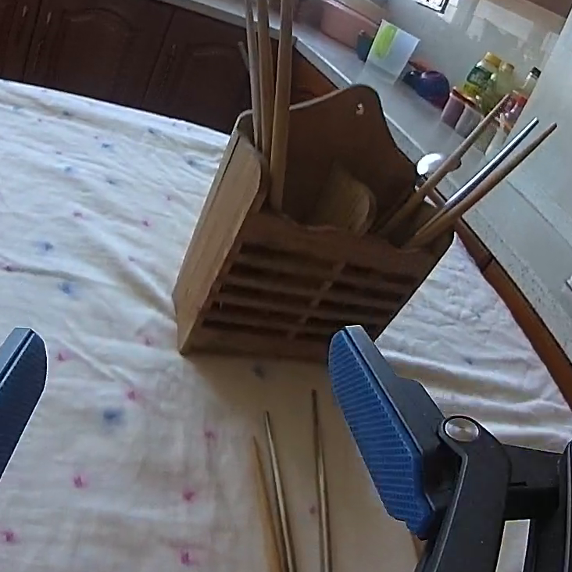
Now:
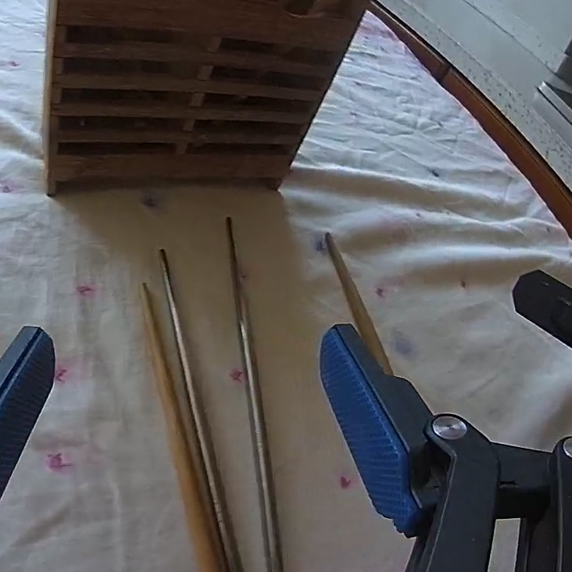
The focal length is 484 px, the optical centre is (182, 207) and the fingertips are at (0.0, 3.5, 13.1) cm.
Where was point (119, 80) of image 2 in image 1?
[266, 283]
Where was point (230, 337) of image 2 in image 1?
[311, 482]
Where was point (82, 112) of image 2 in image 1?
[231, 301]
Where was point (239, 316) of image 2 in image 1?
[317, 467]
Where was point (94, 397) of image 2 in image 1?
[215, 514]
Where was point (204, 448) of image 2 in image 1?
[288, 553]
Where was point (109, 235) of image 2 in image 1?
[229, 394]
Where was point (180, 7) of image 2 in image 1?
[324, 240]
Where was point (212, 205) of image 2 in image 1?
[303, 379]
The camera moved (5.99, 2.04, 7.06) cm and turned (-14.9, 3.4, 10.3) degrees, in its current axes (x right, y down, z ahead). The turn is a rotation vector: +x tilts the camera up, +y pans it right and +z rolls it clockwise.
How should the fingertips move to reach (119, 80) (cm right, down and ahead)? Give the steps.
In image 1: (266, 283)
Lens distortion: small
Without the rotation = (266, 283) rotated by (14.9, -3.4, -10.3) degrees = (237, 143)
Disparity in x = 237 - 119 = 118 px
Pixels from centre = 237 - 182 = 55 px
Depth = (focal length * move right - pixels from centre * move ahead) / disparity = (484 * 5.99 - 55 * 7.06) / 118 = (2899.16 - 388.3) / 118 = 2510.86 / 118 = 21.3 cm
Right of the camera ≈ -2.9 cm
Down from the camera ≈ -5.8 cm
From the fingertips = (right, down, depth) - fingertips = (-2.9, -5.8, 21.3) - (0.0, 3.5, 13.1) = (-2.9, -9.3, 8.2) cm
Between the fingers? no
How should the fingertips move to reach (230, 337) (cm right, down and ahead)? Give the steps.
In image 1: (311, 482)
Lens distortion: too large to triangulate
Depth by eye ≈ 21.0 cm
Right of the camera ≈ 2.1 cm
Down from the camera ≈ 5.8 cm
From the fingertips = (right, down, depth) - fingertips = (2.1, 5.8, 21.0) - (0.0, 3.5, 13.1) = (2.1, 2.3, 7.9) cm
Between the fingers? no
